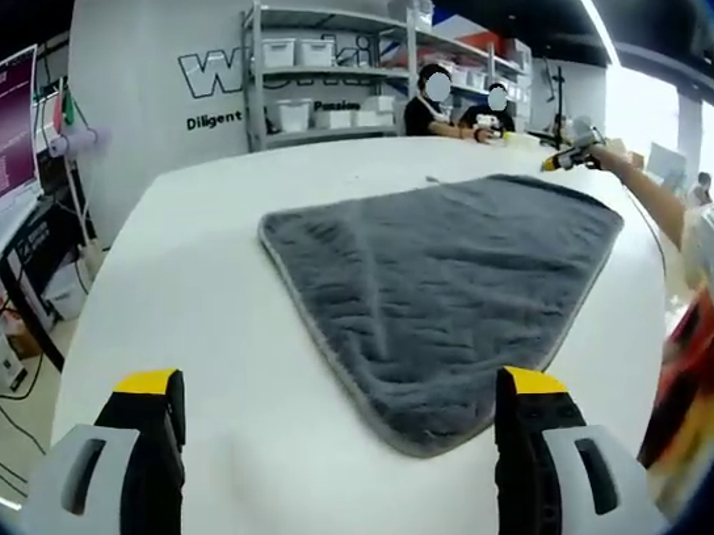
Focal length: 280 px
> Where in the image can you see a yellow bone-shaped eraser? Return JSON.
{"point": null}
> Does the gap between the lens and the whole grey towel located at column 437, row 291 exceed 350 mm? Return JSON.
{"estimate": false}
> depth from camera for the spot at column 301, row 314
Measure in mm. No need to be exact. Return JSON.
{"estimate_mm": 216}
> What is the distance between the camera and the spot at column 282, row 108 (mm)? No need to be exact. Return JSON.
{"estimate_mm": 1958}
> Range to the white table located at column 201, row 317 (mm)? No need to be exact. Return JSON.
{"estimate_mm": 207}
